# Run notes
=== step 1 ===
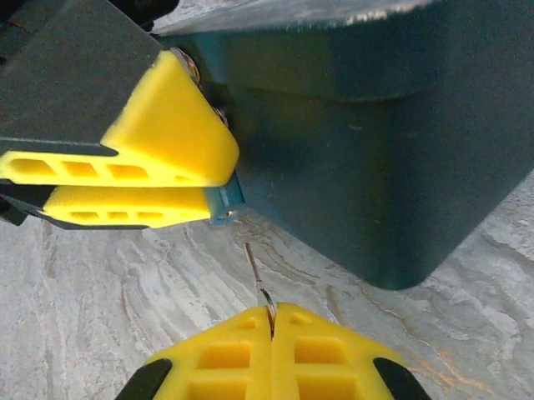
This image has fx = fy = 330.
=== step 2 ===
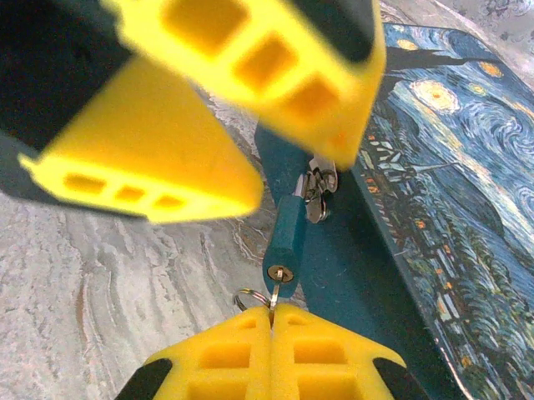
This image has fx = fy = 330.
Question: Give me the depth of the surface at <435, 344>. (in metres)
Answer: 0.078 m

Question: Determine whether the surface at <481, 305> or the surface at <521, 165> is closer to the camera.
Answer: The surface at <481, 305>

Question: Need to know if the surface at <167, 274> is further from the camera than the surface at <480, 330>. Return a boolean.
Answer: True

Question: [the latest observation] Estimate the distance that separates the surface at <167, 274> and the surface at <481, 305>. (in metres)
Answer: 0.120 m

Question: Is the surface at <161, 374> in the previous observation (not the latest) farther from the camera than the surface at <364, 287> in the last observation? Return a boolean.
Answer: False

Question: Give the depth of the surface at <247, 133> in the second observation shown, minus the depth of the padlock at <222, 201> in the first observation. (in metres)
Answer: 0.107 m

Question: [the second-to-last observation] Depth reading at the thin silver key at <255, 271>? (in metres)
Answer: 0.176 m

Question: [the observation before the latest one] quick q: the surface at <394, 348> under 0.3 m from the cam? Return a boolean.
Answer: True

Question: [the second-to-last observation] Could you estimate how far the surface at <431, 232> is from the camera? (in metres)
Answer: 0.082 m

